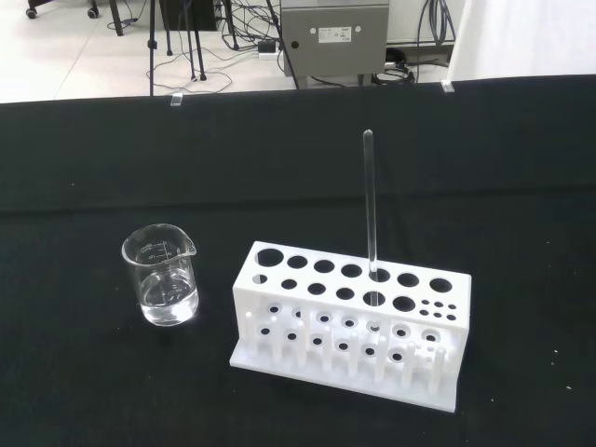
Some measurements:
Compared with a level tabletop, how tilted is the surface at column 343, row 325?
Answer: 82°.
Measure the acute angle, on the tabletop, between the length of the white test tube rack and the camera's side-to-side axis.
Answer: 14°.
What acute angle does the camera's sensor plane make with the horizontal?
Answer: 49°.
